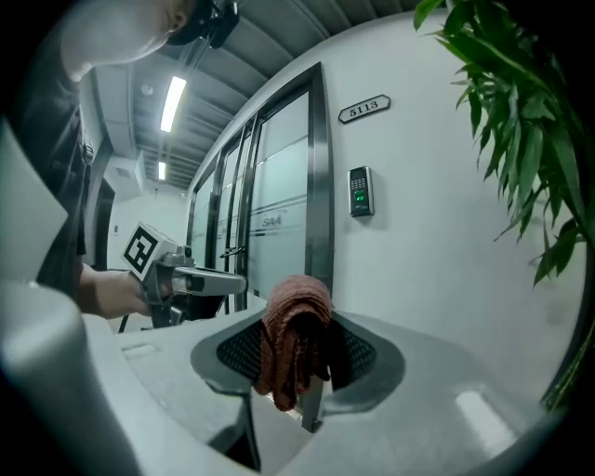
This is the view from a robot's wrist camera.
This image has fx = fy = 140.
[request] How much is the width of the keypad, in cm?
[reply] 8.4
